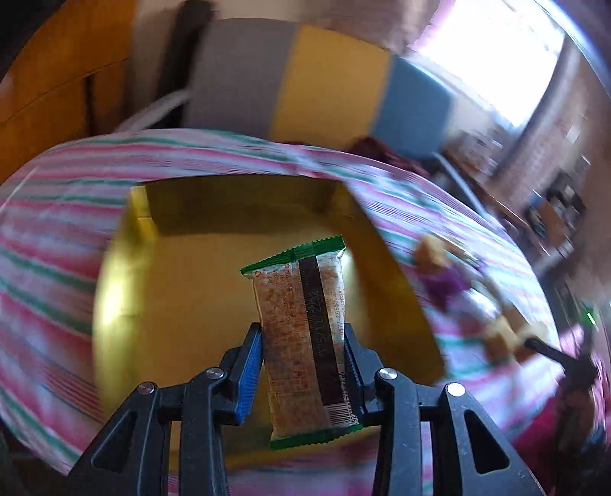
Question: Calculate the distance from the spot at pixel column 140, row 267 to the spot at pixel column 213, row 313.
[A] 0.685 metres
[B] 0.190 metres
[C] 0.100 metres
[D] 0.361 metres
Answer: [C] 0.100 metres

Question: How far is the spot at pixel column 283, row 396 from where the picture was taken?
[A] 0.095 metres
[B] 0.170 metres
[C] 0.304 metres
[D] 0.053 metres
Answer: [A] 0.095 metres

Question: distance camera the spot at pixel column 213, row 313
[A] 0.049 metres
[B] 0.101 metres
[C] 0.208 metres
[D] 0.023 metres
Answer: [C] 0.208 metres

